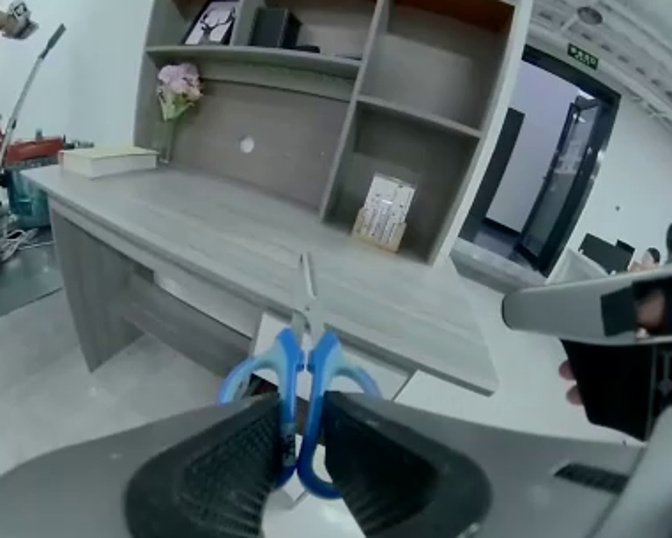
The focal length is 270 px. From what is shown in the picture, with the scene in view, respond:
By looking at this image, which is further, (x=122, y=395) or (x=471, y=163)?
(x=122, y=395)

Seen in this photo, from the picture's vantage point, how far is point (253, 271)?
323mm

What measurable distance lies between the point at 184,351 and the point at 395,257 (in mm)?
607

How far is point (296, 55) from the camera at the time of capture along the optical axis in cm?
44.9

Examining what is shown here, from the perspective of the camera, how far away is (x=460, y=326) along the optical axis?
0.368 m

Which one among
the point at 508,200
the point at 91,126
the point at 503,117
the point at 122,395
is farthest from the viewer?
the point at 508,200

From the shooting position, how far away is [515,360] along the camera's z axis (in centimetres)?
173.8

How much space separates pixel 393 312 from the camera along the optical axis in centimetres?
34.7

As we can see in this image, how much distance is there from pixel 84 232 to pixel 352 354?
754mm

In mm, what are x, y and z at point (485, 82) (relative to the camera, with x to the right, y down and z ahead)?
(345, -407, 494)

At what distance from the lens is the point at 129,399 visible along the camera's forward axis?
0.695 meters

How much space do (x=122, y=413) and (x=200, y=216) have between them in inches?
30.02

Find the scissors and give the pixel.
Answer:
[299, 377]

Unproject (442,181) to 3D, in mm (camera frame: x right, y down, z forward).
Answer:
(257, -205, 609)

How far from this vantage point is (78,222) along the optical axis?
39.4cm

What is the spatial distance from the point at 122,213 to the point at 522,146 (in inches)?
178.16

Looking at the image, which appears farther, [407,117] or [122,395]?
[122,395]

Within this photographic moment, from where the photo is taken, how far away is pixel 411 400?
114.0 centimetres
